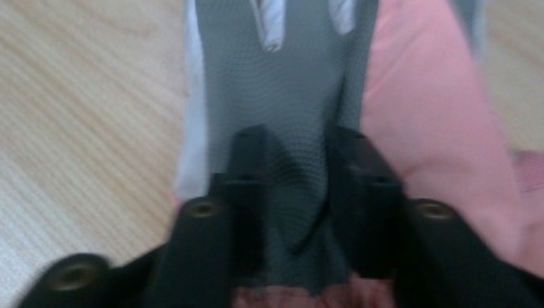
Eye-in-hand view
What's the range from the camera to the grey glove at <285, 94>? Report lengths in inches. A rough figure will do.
4 in or so.
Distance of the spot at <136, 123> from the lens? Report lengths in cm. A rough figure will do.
Estimated at 12 cm.
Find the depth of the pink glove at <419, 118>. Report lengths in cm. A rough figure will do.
That's 11 cm.
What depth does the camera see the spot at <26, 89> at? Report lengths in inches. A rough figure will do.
Approximately 5 in.
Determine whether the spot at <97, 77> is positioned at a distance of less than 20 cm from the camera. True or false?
true
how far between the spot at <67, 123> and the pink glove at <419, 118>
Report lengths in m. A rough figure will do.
roughly 0.12 m
